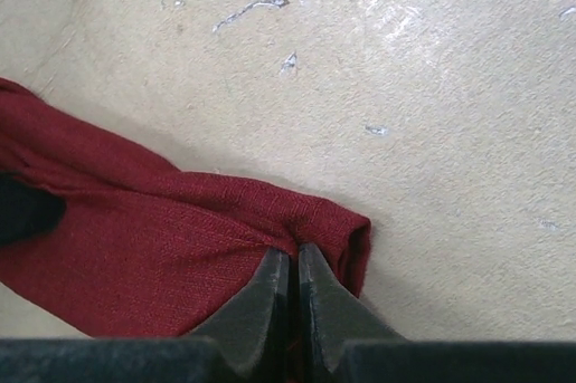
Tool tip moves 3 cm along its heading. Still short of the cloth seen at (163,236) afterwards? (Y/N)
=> N
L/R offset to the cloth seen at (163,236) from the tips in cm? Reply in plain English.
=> Best guess: 4.7 cm to the left.
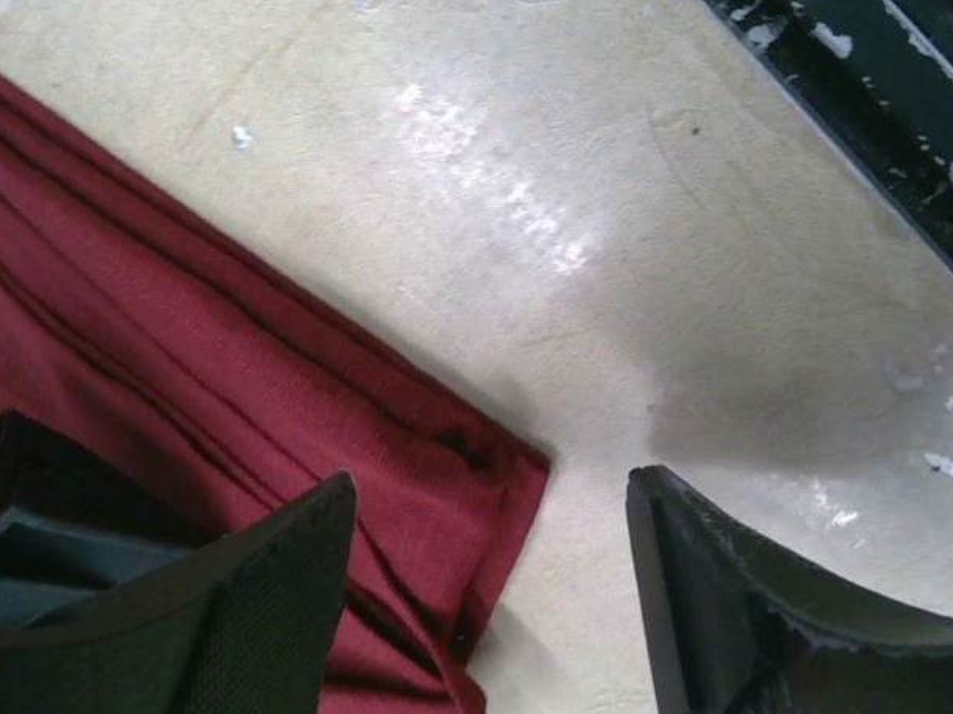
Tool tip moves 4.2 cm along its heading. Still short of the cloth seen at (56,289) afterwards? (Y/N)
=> Y
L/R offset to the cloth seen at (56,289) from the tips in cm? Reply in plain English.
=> Best guess: 14.4 cm to the left.
